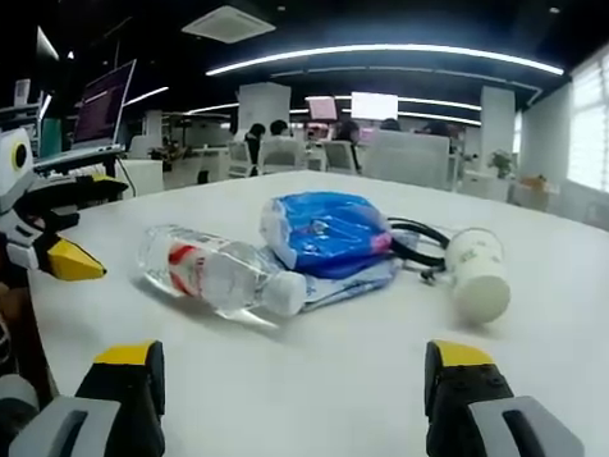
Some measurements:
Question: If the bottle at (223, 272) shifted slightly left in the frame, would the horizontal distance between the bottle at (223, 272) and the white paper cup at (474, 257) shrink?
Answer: no

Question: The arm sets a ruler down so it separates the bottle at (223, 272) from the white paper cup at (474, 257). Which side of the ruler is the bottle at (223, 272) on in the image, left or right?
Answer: left

